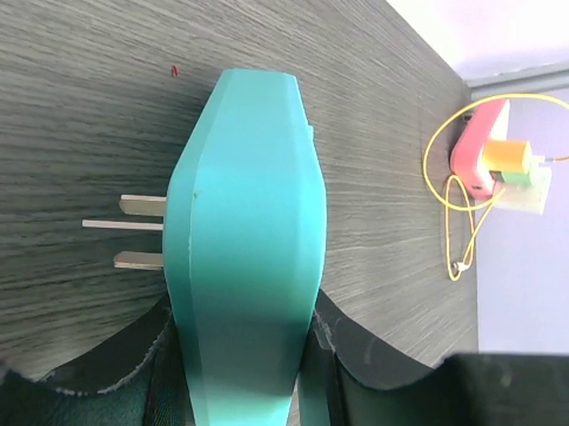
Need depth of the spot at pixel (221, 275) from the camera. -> Roughly 9.2 cm from the viewpoint.
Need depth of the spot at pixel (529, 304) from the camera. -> Roughly 66.2 cm from the viewpoint.
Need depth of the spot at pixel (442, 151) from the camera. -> Roughly 51.0 cm from the viewpoint.
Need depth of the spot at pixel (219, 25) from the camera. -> Roughly 20.7 cm from the viewpoint.
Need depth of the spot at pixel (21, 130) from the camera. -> Roughly 13.0 cm from the viewpoint.
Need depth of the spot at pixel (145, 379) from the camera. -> Roughly 7.3 cm from the viewpoint.
